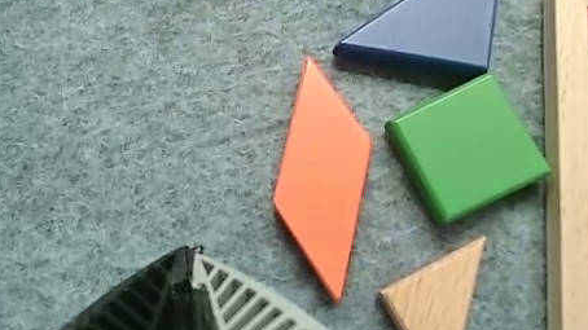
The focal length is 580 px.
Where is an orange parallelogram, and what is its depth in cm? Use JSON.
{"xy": [320, 184], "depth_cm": 17.4}
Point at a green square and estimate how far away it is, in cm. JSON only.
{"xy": [464, 145], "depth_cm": 17.4}
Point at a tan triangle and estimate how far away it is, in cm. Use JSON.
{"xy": [426, 302], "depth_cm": 16.6}
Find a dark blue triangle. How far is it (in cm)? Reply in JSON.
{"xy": [438, 30], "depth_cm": 18.2}
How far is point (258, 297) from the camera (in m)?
0.11
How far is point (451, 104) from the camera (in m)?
0.18
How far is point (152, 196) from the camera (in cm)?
18.7
